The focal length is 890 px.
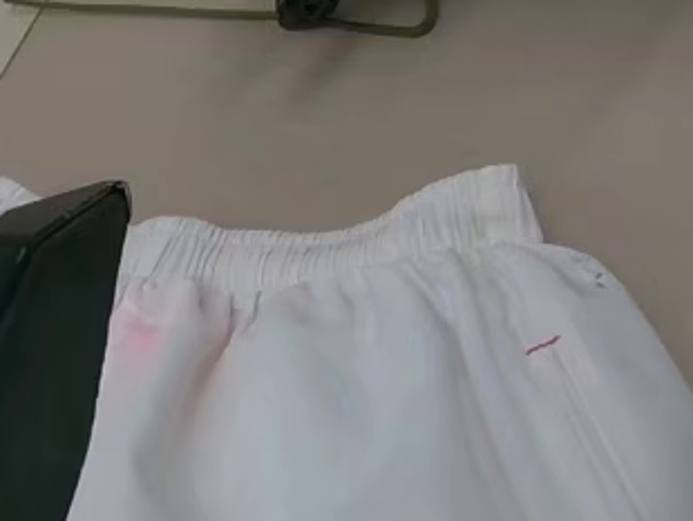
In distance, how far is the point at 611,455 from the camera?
8.36 inches

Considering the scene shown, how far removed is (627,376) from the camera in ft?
0.736

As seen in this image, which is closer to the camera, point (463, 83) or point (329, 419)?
point (329, 419)

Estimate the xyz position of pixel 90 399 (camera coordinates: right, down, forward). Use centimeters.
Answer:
(-2.6, 1.4, 9.0)

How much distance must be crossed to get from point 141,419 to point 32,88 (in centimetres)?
24.3

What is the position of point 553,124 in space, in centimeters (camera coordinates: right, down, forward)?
(7.3, -4.9, 30.9)

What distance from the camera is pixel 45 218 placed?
85 millimetres

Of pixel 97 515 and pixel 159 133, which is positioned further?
pixel 159 133

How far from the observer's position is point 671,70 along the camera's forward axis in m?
0.307

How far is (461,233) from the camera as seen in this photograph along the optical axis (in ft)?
0.894

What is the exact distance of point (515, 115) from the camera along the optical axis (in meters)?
0.317

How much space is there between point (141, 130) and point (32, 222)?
310 mm

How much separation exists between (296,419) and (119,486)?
0.171 feet

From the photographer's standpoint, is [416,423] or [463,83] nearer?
[416,423]

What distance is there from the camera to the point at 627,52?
320mm

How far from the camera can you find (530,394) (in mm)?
229

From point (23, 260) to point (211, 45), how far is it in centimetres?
35.2

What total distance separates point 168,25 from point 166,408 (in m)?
0.239

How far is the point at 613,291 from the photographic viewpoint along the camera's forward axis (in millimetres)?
247

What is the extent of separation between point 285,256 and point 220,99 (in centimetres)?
11.3

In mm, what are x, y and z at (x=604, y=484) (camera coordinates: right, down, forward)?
(60, 51, 209)
